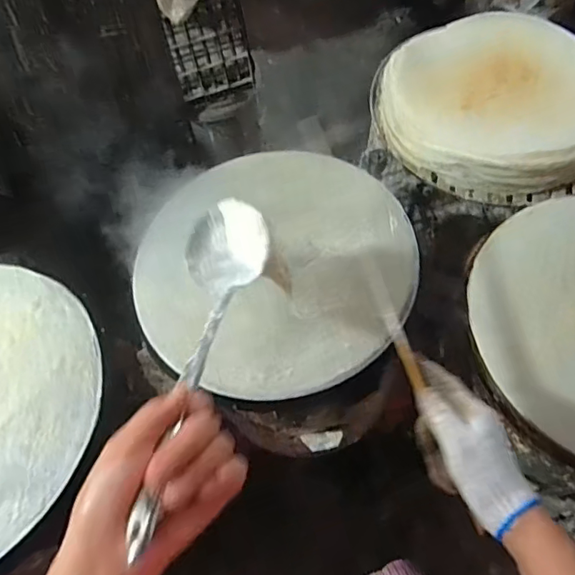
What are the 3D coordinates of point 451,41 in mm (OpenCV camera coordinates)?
(314, -471, 927)

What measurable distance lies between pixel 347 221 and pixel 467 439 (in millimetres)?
361

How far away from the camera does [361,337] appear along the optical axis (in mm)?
650

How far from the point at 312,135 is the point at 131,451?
175.8 cm

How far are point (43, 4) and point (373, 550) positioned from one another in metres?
1.411

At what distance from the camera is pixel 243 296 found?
0.679 m

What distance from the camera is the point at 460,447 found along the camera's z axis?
452 millimetres

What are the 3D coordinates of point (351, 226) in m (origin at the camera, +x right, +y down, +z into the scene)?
(0.093, -0.088, 0.722)

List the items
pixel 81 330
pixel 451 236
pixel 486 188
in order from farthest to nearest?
pixel 451 236 > pixel 486 188 > pixel 81 330

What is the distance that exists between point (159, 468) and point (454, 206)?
0.984 meters

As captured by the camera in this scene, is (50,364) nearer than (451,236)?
Yes

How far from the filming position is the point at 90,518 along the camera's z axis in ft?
1.141

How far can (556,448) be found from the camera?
60.9 centimetres

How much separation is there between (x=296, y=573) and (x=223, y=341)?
96.4cm

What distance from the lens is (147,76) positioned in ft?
3.917

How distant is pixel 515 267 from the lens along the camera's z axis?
68.2 centimetres

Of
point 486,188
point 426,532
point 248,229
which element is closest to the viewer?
point 248,229

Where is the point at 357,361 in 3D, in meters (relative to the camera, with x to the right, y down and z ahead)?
(0.089, 0.089, 0.640)

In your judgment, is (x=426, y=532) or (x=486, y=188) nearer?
(x=486, y=188)

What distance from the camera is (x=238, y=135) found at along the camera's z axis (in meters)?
1.730

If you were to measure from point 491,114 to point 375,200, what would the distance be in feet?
0.953

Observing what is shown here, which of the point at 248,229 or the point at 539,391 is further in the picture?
the point at 539,391

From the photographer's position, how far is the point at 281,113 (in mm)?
2045
